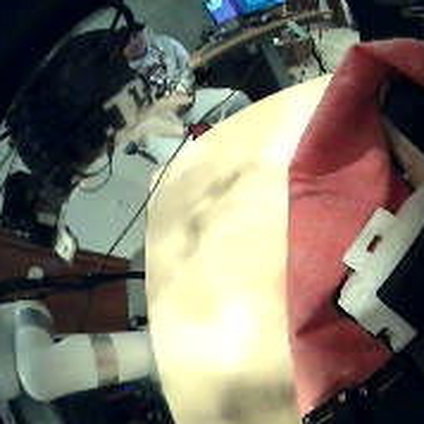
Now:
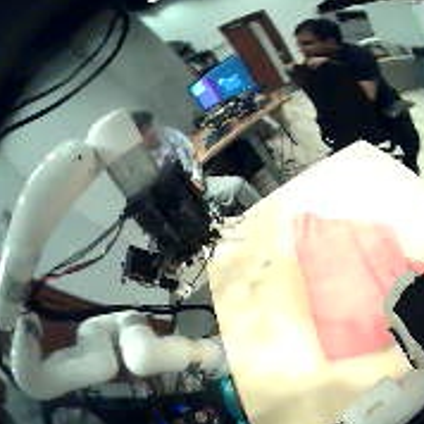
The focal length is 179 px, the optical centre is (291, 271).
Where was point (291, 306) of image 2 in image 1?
[262, 327]
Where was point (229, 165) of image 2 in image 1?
[235, 80]
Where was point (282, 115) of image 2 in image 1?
[313, 45]
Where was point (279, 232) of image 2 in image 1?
[269, 155]
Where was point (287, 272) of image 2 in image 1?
[265, 247]
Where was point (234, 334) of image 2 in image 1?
[166, 337]
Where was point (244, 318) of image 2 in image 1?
[179, 316]
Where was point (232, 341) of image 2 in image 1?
[163, 347]
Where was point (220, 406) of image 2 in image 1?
[162, 408]
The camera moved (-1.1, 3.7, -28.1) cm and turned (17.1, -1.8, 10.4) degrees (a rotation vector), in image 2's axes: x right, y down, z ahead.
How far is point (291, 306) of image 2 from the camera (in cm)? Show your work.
Match in image 1: (262, 327)
Lens distortion: small
Corrected for the turn = (262, 327) rotated by (-17.1, 1.8, -10.4) degrees = (281, 398)
Disparity in y = 398 - 306 = 92 px
Pixels from centre = 398 - 271 = 127 px
Depth = (focal length * move down - pixels from centre * move ahead) / disparity = (179 * 3.7 - 127 * (-28.1)) / 92 = (662.3 - (-3568.7)) / 92 = 4231 / 92 = 46.0 cm
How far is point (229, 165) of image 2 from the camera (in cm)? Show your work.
Match in image 1: (235, 80)
Lens distortion: too large to triangulate
Depth by eye: about 177.0 cm
